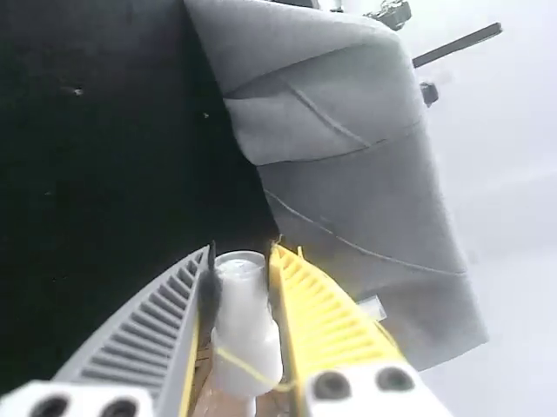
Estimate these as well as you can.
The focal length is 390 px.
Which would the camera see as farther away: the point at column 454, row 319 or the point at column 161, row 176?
The point at column 454, row 319.

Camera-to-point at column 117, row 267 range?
272 mm.

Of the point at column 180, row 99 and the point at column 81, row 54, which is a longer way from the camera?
The point at column 180, row 99.

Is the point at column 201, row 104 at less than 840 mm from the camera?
Yes.

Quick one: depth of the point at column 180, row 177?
361 mm.

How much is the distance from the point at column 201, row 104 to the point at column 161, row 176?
127 mm.

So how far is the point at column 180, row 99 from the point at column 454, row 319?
436 mm.

